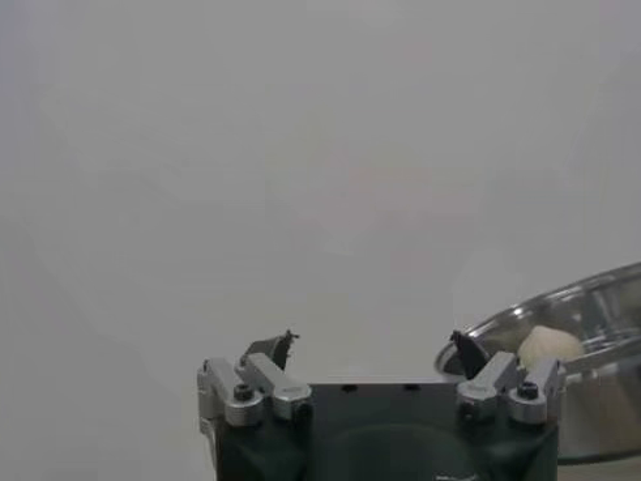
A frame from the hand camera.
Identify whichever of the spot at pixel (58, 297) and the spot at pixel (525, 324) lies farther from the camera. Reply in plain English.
It's the spot at pixel (58, 297).
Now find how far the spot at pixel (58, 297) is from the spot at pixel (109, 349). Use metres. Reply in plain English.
Close to 0.104 metres.
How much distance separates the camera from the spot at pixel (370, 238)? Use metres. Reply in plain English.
That's 0.701 metres.
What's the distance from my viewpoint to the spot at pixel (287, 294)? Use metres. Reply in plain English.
0.679 metres from the camera.
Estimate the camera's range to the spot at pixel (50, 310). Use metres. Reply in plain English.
Depth: 0.641 metres.
